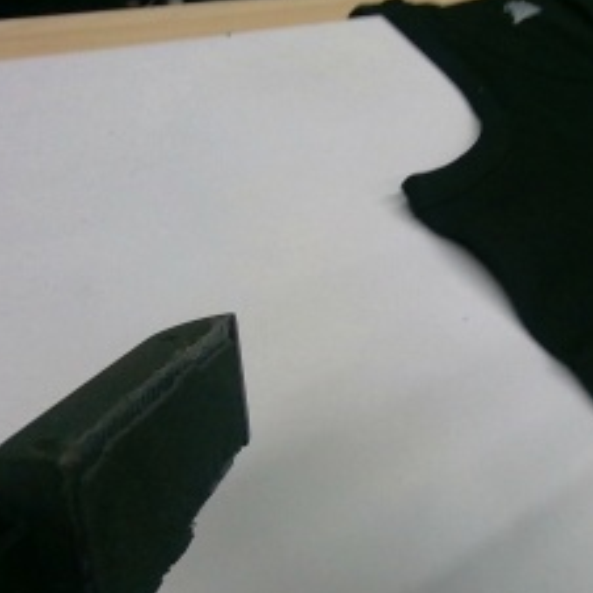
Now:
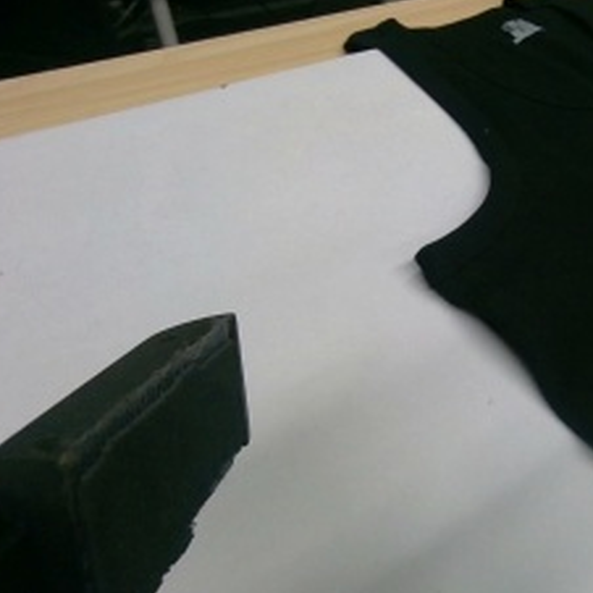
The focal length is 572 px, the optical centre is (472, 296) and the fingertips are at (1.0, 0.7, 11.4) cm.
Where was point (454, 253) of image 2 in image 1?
[441, 187]
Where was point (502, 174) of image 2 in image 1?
[493, 126]
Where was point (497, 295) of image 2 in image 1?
[480, 228]
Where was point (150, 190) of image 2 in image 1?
[148, 113]
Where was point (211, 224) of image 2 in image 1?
[206, 147]
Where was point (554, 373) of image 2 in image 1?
[532, 299]
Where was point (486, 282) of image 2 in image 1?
[471, 216]
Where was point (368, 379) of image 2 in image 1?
[347, 287]
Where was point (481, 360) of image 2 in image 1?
[460, 280]
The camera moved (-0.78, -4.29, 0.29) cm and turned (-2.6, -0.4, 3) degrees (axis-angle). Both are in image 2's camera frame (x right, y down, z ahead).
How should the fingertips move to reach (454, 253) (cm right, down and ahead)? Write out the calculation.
Match in image 1: (441, 187)
Lens distortion: small
Corrected for the turn = (441, 187) rotated by (2.6, 0.4, -3) degrees = (438, 162)
Parallax in y = 162 - 253 = -91 px
Pixels from centre = 162 - 296 = -134 px
Depth = (focal length * move down - pixels from centre * move ahead) / parallax = (572 * (-4.29) - (-134) * 0.29) / (-91) = (-2453.88 - (-38.86)) / (-91) = -2415.02 / (-91) = 26.5 cm
Right of the camera = (x - centre x) * depth / focal length = (454 - 472) * 26.5 / 572 = -0.8 cm
Down from the camera = (y - centre y) * depth / focal length = (253 - 296) * 26.5 / 572 = -2.0 cm
Offset = (right, down, depth) - fingertips = (-0.8, -2.0, 26.5) - (1.0, 0.7, 11.4) = (-1.8, -2.7, 15.1) cm
Between the fingers? no
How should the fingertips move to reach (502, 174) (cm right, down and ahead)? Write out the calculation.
Match in image 1: (493, 126)
Lens distortion: small
Corrected for the turn = (493, 126) rotated by (2.6, 0.4, -3) degrees = (488, 96)
Parallax in y = 96 - 174 = -78 px
Pixels from centre = 96 - 296 = -200 px
Depth = (focal length * move down - pixels from centre * move ahead) / parallax = (572 * (-4.29) - (-200) * 0.29) / (-78) = (-2453.88 - (-58)) / (-78) = -2395.88 / (-78) = 30.7 cm
Right of the camera = (x - centre x) * depth / focal length = (502 - 472) * 30.7 / 572 = 1.6 cm
Down from the camera = (y - centre y) * depth / focal length = (174 - 296) * 30.7 / 572 = -6.5 cm
Offset = (right, down, depth) - fingertips = (1.6, -6.5, 30.7) - (1.0, 0.7, 11.4) = (0.6, -7.2, 19.3) cm
Between the fingers? no
